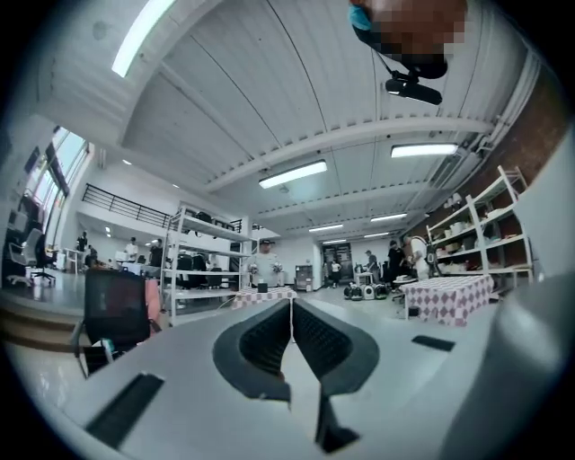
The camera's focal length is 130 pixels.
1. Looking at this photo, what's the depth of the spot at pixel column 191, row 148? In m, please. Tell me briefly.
Roughly 1.72 m from the viewpoint.
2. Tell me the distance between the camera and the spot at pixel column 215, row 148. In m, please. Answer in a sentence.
It's 1.82 m away.
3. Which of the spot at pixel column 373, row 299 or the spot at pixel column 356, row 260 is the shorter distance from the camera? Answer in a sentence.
It's the spot at pixel column 373, row 299.
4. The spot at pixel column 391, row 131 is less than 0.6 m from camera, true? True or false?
False
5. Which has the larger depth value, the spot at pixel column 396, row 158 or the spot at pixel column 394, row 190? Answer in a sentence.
The farther one is the spot at pixel column 394, row 190.
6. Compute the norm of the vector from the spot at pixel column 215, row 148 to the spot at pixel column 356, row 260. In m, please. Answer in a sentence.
The distance is about 6.15 m.
